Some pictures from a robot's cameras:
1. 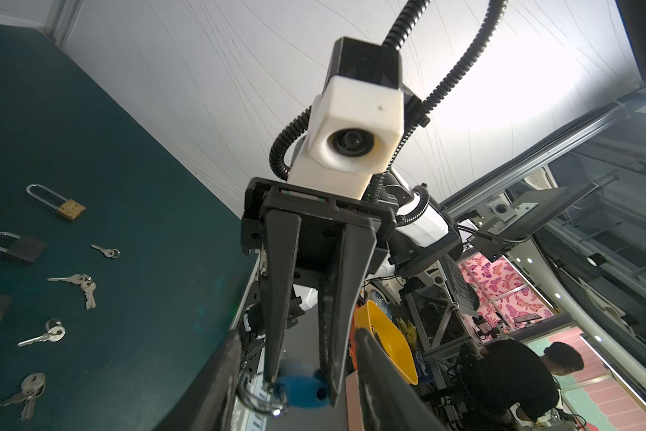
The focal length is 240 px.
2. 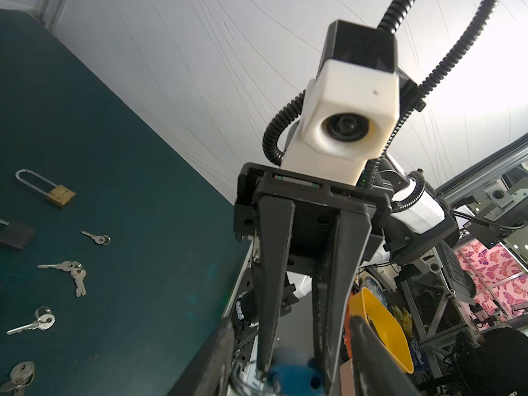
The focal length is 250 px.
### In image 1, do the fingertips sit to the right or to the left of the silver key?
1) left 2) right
2

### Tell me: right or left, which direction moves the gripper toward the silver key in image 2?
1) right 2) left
2

